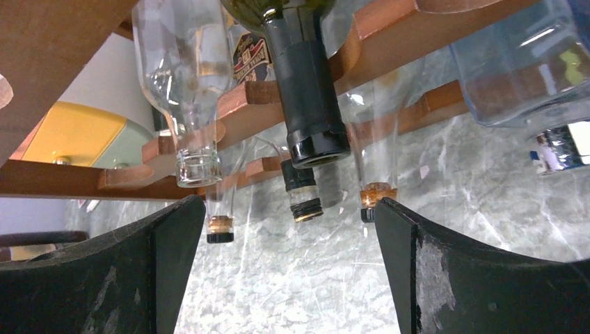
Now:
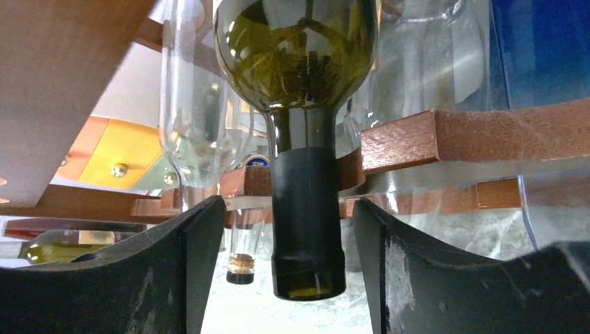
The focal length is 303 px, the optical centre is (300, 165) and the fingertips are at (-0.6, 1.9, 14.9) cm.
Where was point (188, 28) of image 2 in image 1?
out of view
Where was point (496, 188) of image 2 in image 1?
[441, 91]
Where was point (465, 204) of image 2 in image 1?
[417, 116]
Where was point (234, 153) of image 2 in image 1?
[223, 87]
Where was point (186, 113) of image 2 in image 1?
[174, 51]
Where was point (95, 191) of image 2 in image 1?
[57, 166]
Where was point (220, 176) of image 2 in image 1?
[217, 100]
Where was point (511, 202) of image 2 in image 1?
[454, 98]
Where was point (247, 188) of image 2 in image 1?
[249, 98]
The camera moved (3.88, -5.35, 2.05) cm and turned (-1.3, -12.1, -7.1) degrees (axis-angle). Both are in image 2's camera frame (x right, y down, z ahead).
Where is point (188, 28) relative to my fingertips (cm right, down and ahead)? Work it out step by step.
Match in image 1: out of view, so can't triangulate
Estimated depth ≈ 19.5 cm
Right of the camera = (x - centre x) × depth / focal length = (188 - 300) × 19.5 / 303 = -7.2 cm
Down from the camera = (y - centre y) × depth / focal length = (28 - 165) × 19.5 / 303 = -8.8 cm
Offset = (right, down, depth) - fingertips = (-7.2, -8.8, 19.5) - (-0.6, 1.9, 14.9) = (-6.6, -10.7, 4.6) cm
Would the fingertips close on that exact spot? no
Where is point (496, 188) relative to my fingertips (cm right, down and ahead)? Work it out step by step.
Match in image 1: (441, 91)
Lens distortion: small
Without the rotation = (441, 91) rotated by (1.3, 12.1, 7.1) degrees = (540, 98)
Parallax in y = 98 - 188 = -90 px
Pixels from centre = 98 - 165 = -67 px
Depth = (focal length × move down - pixels from centre × move ahead) / parallax = (303 × (-5.35) - (-67) × 2.05) / (-90) = (-1621.05 - (-137.35)) / (-90) = -1483.7 / (-90) = 16.5 cm
Right of the camera = (x - centre x) × depth / focal length = (496 - 300) × 16.5 / 303 = 10.7 cm
Down from the camera = (y - centre y) × depth / focal length = (188 - 165) × 16.5 / 303 = 1.3 cm
Offset = (right, down, depth) - fingertips = (10.7, 1.3, 16.5) - (-0.6, 1.9, 14.9) = (11.3, -0.6, 1.6) cm
Would the fingertips close on that exact spot? no
